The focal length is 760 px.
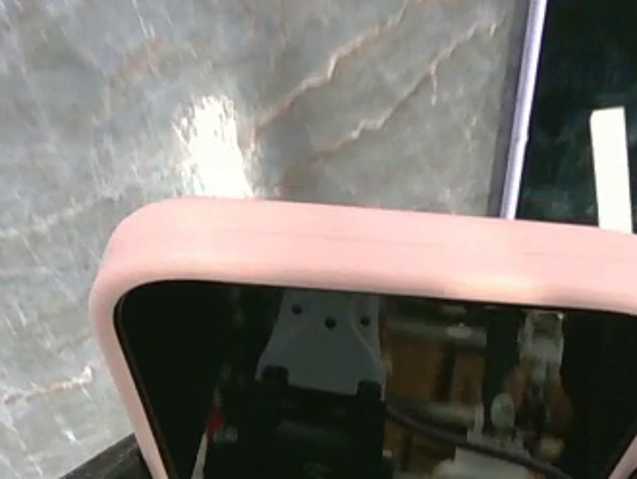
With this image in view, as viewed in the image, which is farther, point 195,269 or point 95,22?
point 95,22

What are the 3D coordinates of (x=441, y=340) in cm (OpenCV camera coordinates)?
(1.5, 1.3, 9.3)

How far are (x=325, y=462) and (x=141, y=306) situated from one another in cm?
4.3

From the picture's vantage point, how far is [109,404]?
0.909ft

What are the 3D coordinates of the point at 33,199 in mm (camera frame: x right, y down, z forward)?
(-93, -12, 262)

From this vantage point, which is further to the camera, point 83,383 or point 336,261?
point 83,383

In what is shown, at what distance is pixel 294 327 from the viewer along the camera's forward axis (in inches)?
3.69

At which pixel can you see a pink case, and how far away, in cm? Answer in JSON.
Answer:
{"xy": [392, 423], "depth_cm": 10.8}

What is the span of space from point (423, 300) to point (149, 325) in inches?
1.33

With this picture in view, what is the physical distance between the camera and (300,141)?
0.255 m

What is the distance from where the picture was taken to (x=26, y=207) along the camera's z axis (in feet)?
0.861

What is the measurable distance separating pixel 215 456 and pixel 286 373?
26 mm

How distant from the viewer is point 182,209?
0.091 metres

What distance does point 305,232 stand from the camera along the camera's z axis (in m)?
0.089

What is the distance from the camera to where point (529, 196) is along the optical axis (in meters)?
0.245

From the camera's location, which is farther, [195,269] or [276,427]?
[276,427]

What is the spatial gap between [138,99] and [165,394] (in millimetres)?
165

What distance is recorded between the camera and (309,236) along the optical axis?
0.290ft
